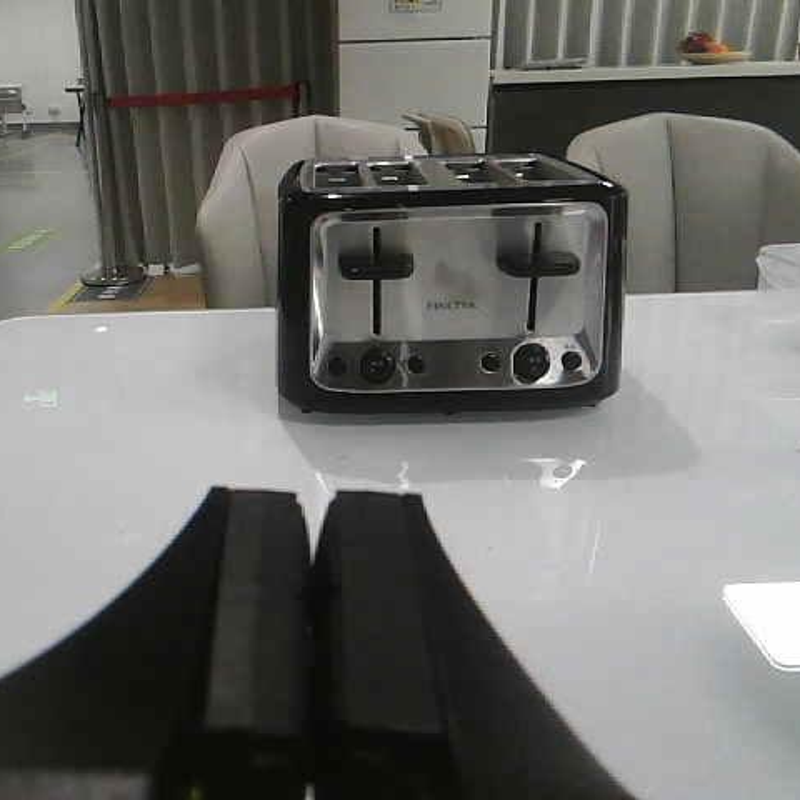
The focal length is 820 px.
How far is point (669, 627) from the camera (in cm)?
40.1
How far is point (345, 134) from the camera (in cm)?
153.3
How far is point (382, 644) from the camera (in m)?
0.082
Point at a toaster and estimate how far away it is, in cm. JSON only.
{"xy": [452, 284], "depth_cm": 60.4}
